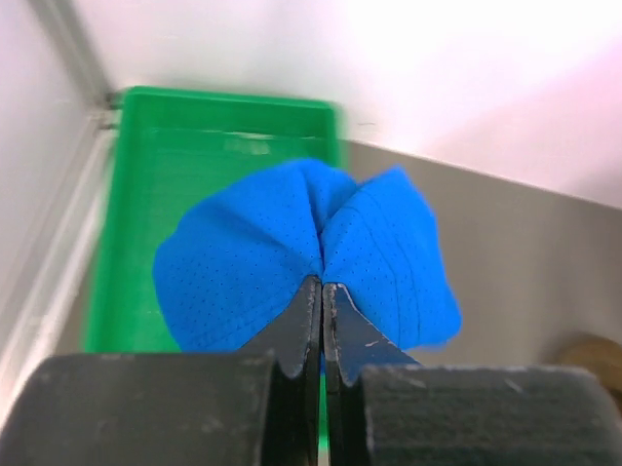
Query: how far away is the spot at pixel column 568, row 179 from the green tray at column 141, row 192
Report lengths in mm. Return JSON.
Result: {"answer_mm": 560}
Query: how far away is the blue cap at column 264, row 254 from the spot at pixel column 400, row 298
Report lengths in mm. Return JSON.
Result: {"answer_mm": 52}
Query: how far away is the spot at pixel column 501, row 10 from the spot at pixel column 598, row 109
Report lengths in mm. Return JSON.
Result: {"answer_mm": 176}
Query: how far away is the spot at pixel column 391, row 319 from the spot at pixel column 340, row 214
Report lengths in mm. Return JSON.
Result: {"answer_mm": 41}
Query: Who is nearer to the camera, the green tray at column 141, row 192 or the blue cap at column 264, row 254? Return JSON.
Result: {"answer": "blue cap"}
